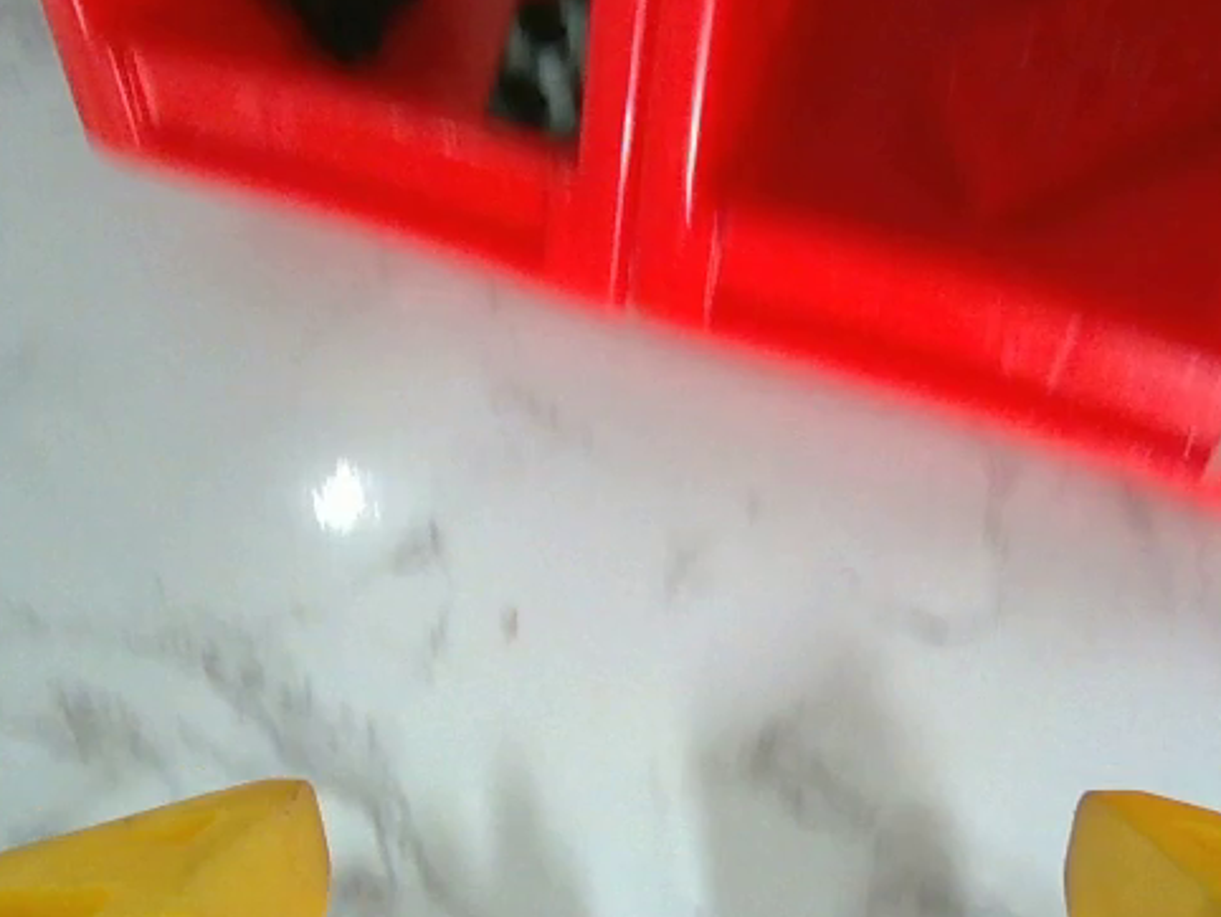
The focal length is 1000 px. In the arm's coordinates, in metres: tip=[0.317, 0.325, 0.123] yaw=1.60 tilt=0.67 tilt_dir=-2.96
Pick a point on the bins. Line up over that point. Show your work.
Bins: pixel (895, 295)
Spot straight below the gripper: (767, 758)
Offset right in the image ≈ 0.025 m
Offset up in the image ≈ 0.077 m
Image right, in the arm's axes = (cos(yaw), sin(yaw)) = (cos(1.60), sin(1.60)) = (-0.029, 1.000)
Image up, in the arm's axes = (-sin(yaw), cos(yaw)) = (-1.000, -0.029)
Move = offset right · image right + offset up · image up = 0.025 · (-0.029, 1.000) + 0.077 · (-1.000, -0.029) = (-0.078, 0.023) m
Target = tip + move = (0.317, 0.325) + (-0.078, 0.023) = (0.239, 0.348) m
Length of the move = √((-0.078)² + 0.023²) = 0.081 m
Already lined up (within 0.02 m)? 0.081 ≥ 0.02, so no
